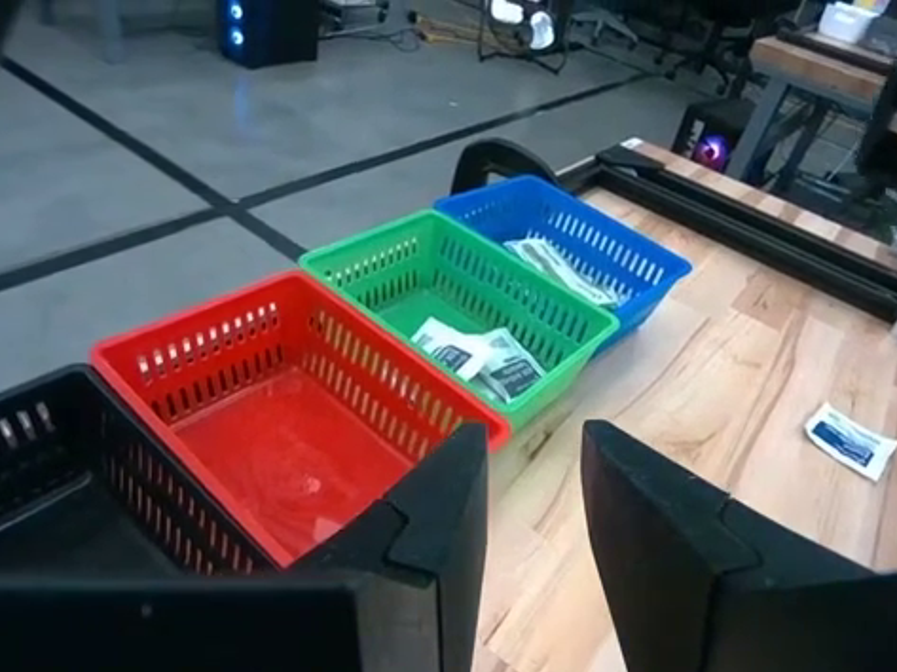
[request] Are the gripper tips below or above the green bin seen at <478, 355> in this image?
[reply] below
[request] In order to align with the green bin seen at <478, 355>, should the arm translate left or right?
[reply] left
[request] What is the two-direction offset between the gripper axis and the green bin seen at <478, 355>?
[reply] left 13 mm, down 72 mm
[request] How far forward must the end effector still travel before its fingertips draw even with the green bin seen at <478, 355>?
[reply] approx. 237 mm
